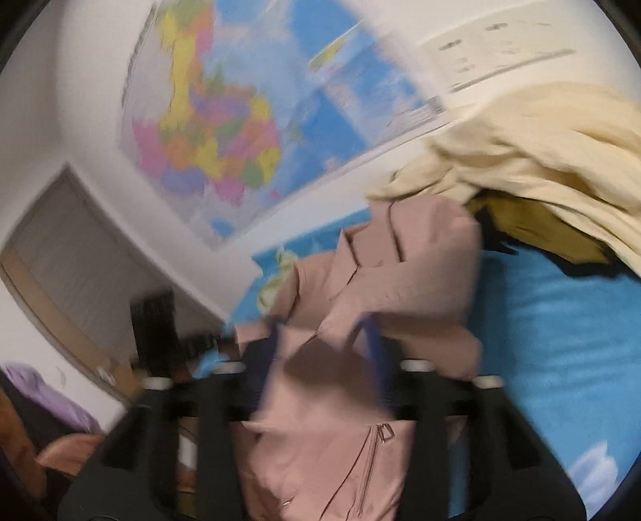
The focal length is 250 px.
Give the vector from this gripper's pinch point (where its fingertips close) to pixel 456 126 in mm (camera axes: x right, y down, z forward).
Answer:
(150, -184, 84)

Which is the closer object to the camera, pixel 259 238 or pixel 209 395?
pixel 209 395

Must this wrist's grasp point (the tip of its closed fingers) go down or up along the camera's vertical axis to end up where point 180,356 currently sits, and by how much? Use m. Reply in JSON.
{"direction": "down", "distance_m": 0.079}

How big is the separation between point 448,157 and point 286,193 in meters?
0.374

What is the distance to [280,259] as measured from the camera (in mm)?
753

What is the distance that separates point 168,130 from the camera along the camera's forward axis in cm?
49.7

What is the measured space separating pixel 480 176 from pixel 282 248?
568mm

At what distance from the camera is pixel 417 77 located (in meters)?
0.246

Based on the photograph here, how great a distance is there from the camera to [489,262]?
263 mm

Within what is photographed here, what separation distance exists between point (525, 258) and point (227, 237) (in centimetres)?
78.7

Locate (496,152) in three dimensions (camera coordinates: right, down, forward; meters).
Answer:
(0.188, -0.114, 0.195)

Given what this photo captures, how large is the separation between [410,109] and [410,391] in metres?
0.357

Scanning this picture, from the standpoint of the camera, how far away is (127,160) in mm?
644

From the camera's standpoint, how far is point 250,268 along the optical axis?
881 mm

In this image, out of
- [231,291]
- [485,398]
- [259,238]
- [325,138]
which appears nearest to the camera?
[485,398]

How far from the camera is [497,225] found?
237 millimetres

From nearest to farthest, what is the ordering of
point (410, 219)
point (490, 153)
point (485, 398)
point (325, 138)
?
point (485, 398) < point (490, 153) < point (410, 219) < point (325, 138)

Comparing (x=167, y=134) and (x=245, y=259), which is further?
(x=245, y=259)

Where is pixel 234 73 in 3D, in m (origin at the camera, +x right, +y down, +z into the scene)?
(-0.158, -0.343, 0.339)

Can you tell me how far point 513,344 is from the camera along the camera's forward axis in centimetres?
21.5

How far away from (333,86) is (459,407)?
0.402m

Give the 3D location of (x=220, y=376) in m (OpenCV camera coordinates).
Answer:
(-0.034, 0.040, 0.073)

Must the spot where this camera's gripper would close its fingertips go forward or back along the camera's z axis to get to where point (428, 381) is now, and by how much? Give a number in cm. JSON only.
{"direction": "back", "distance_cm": 6.1}

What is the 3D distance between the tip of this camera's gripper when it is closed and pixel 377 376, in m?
0.056

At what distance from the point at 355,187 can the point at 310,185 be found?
10.0 cm

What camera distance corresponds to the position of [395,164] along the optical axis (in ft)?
1.245
